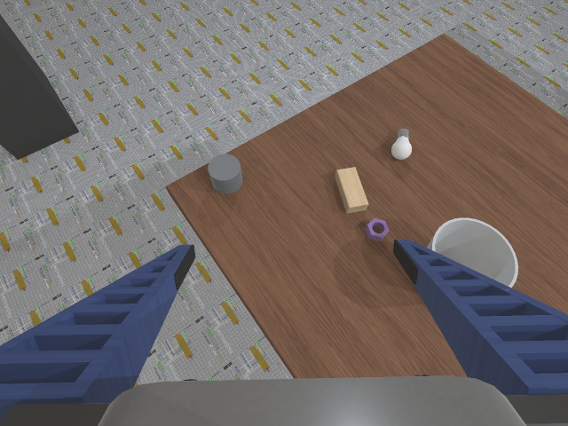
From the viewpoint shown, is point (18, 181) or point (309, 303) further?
point (18, 181)

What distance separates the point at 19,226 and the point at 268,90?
107.0 cm

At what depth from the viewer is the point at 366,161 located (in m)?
0.505

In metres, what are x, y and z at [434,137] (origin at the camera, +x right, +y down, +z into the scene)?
(0.242, -0.122, 0.531)

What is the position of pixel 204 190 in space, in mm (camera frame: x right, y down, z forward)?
(-114, -32, 474)

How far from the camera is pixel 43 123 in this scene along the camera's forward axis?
1.205 metres

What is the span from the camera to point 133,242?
111.6 cm

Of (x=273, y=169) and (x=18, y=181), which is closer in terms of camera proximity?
(x=273, y=169)

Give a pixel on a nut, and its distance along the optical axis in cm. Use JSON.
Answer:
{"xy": [379, 224], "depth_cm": 45.0}

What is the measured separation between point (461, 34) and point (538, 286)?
1700mm

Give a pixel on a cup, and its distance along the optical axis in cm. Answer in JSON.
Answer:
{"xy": [477, 248], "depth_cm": 39.5}

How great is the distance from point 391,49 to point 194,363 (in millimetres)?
1598

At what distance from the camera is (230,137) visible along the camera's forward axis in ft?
4.372

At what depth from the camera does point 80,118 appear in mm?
1353

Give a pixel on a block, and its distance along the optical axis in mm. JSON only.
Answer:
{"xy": [351, 190], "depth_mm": 460}

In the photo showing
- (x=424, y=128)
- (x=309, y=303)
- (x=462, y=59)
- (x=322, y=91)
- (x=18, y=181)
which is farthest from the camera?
(x=322, y=91)

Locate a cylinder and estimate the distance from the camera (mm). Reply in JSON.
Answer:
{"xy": [225, 173], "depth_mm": 446}

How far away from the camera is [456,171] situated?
0.502 metres

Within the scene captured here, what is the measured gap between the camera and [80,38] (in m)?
1.574

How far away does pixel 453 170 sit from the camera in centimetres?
50.3

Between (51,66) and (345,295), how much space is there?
1.731 m

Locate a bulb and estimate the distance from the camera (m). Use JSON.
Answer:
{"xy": [402, 145], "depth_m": 0.485}
